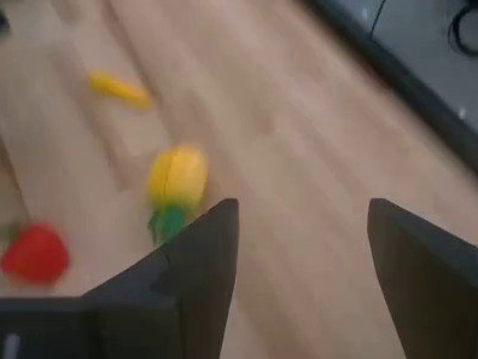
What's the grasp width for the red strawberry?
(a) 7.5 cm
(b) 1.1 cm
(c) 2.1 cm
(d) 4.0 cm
(d) 4.0 cm
